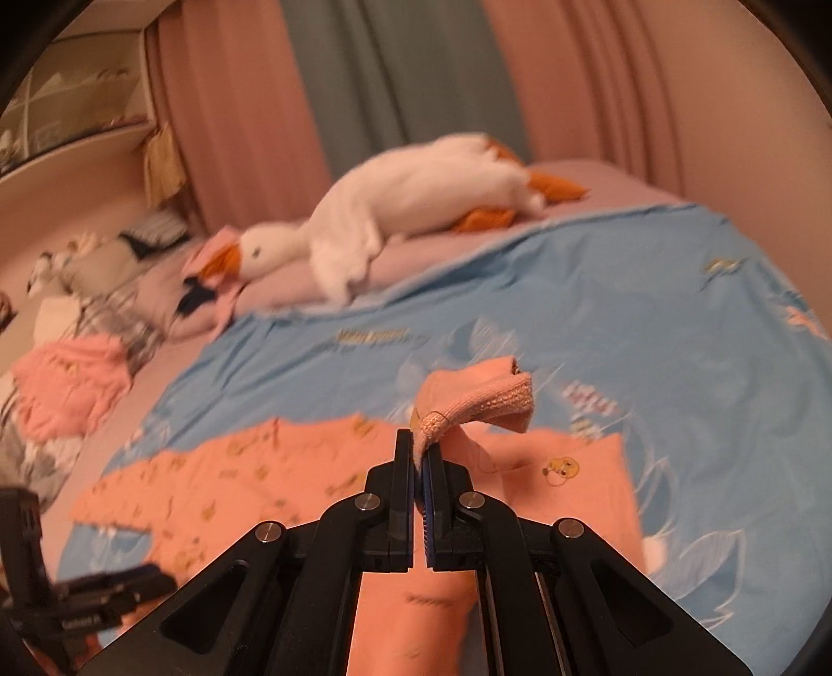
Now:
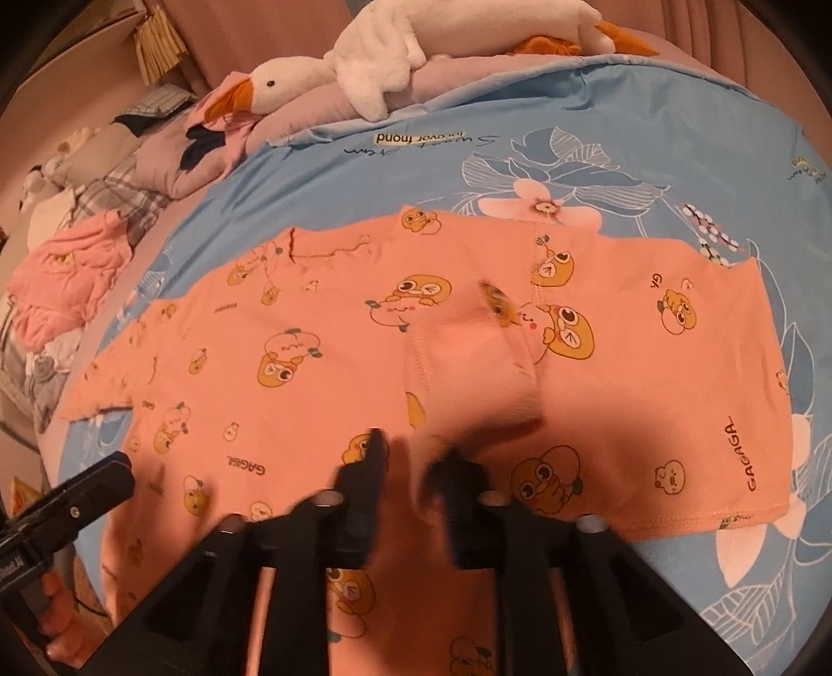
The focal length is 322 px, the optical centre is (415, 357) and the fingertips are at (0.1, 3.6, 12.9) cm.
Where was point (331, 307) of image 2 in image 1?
[305, 488]
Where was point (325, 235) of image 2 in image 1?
[300, 430]
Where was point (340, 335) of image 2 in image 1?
[312, 510]
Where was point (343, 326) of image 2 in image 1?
[314, 504]
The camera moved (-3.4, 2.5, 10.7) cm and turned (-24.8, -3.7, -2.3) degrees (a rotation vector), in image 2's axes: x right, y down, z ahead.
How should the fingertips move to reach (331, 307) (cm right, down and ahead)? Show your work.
Same point in image 1: (305, 488)
Lens distortion: too large to triangulate
Estimated depth ≈ 19.1 cm
Right of the camera ≈ -5.1 cm
Down from the camera ≈ -3.1 cm
Offset = (right, down, depth) − fingertips = (-5.1, -3.1, 19.1) − (0.1, 3.6, 12.9) = (-5.2, -6.7, 6.2) cm
Between the fingers? no
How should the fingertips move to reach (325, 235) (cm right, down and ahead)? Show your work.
Same point in image 1: (300, 430)
Lens distortion: too large to triangulate
Estimated depth ≈ 24.6 cm
Right of the camera ≈ -7.4 cm
Down from the camera ≈ -10.1 cm
Offset = (right, down, depth) − fingertips = (-7.4, -10.1, 24.6) − (0.1, 3.6, 12.9) = (-7.5, -13.7, 11.7) cm
Between the fingers? no
